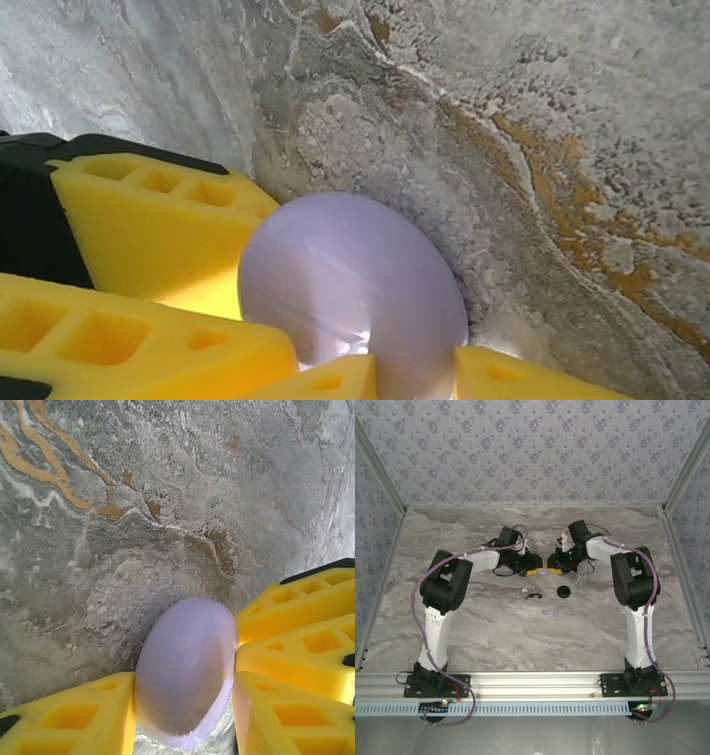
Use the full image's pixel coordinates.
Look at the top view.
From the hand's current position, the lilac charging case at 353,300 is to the left.
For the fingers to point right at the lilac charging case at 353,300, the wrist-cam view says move up.
